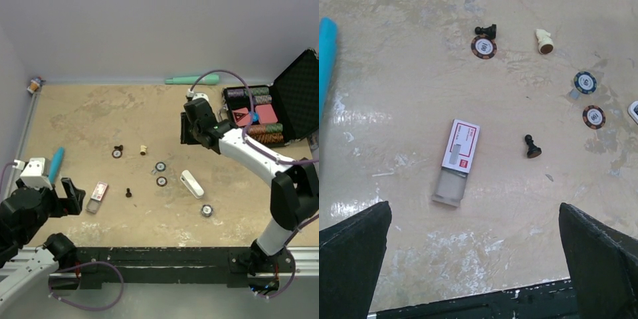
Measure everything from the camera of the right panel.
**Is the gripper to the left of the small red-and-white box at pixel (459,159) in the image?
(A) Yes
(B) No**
(B)

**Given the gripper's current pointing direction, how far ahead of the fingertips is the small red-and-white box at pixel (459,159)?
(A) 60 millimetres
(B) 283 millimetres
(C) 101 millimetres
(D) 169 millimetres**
(D)

